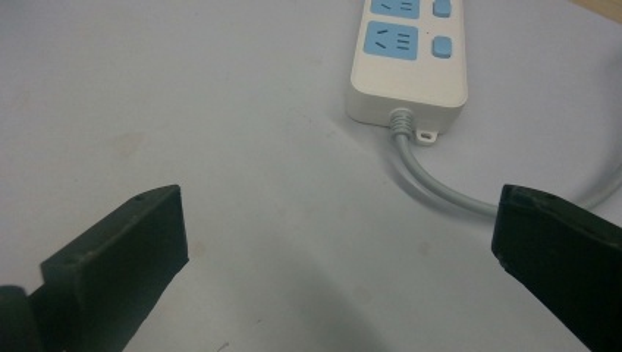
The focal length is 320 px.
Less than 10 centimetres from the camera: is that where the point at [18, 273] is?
no

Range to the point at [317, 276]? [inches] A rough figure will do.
6 inches

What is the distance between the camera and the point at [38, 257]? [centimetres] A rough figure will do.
17 centimetres

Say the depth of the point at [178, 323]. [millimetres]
152 millimetres

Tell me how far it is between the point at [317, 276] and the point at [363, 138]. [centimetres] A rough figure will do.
9 centimetres

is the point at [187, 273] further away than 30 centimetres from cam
no

